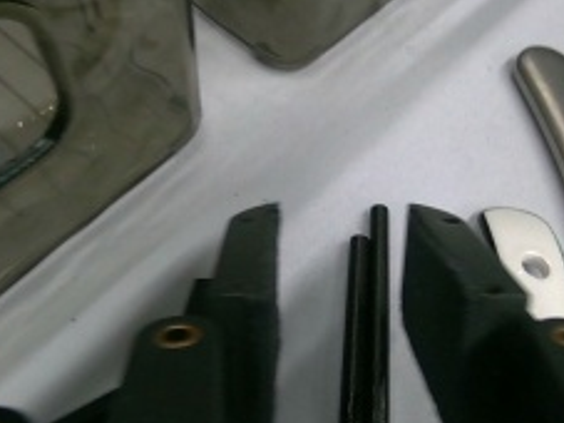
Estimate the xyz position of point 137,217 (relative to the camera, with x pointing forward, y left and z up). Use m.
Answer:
(0.125, 0.033, -0.001)

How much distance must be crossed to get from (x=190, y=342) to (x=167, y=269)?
54 millimetres

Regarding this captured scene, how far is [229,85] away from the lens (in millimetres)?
145

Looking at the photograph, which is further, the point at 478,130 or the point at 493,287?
the point at 478,130

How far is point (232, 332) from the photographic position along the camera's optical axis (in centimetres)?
7.0

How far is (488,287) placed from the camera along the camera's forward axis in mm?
71

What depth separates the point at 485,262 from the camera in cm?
7.7

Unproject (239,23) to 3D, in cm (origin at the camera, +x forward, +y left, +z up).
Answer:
(14.6, 1.1, 5.1)

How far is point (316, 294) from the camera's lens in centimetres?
11.1

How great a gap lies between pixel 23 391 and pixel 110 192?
0.145ft

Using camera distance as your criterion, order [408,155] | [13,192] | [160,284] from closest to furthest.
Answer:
[13,192] → [160,284] → [408,155]

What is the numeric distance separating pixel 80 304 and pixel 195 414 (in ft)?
0.222

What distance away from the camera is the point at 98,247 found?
12.1 centimetres

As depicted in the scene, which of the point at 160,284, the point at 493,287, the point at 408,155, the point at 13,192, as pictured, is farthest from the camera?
the point at 408,155

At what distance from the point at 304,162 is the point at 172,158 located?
0.033m

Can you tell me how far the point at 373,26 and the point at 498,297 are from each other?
0.113 metres

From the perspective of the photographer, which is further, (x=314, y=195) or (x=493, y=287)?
(x=314, y=195)

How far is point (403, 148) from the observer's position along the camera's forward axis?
0.140 meters

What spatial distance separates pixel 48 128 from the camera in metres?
0.093

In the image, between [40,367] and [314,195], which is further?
[314,195]

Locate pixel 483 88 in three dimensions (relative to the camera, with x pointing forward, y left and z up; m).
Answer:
(0.152, -0.057, 0.035)

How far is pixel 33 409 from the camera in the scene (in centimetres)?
10.4

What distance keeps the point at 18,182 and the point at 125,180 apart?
29 millimetres
